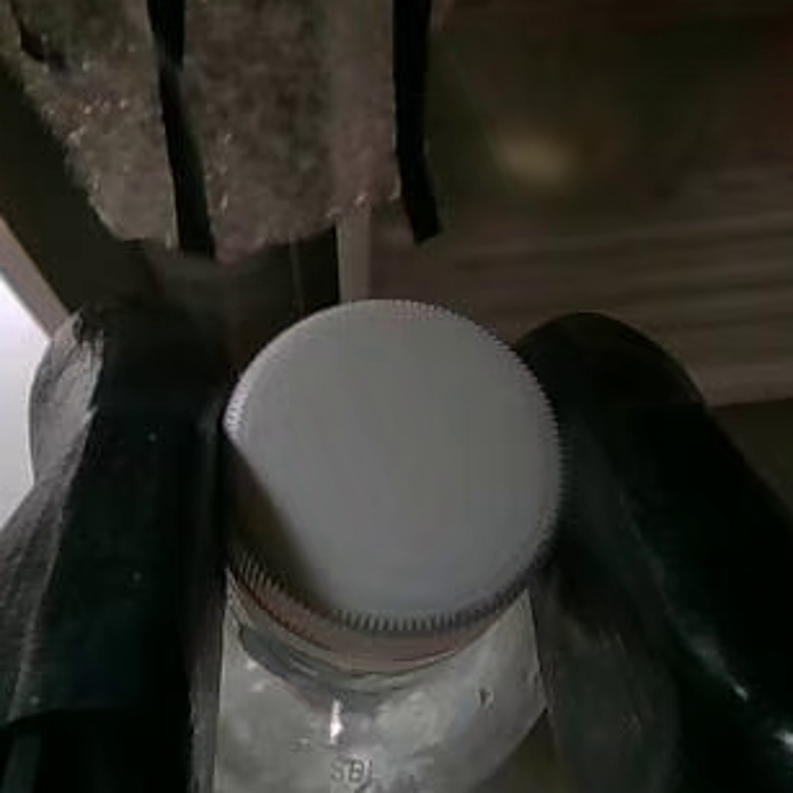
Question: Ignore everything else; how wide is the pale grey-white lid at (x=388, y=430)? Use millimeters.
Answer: 24 mm

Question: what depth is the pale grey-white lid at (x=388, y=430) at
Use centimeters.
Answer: Looks like 7.9 cm.

